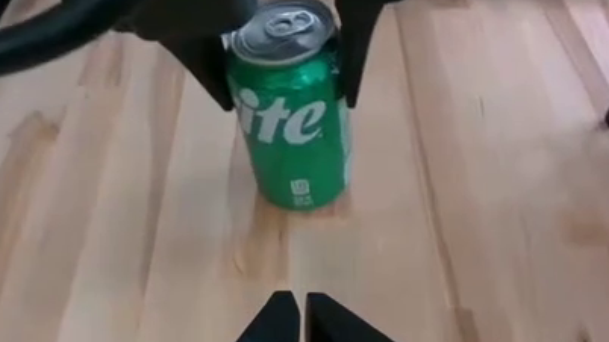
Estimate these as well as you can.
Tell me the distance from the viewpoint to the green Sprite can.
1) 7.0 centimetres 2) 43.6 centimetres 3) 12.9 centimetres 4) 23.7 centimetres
4)
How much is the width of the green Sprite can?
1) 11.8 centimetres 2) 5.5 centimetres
2)
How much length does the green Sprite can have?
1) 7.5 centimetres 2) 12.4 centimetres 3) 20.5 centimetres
2)
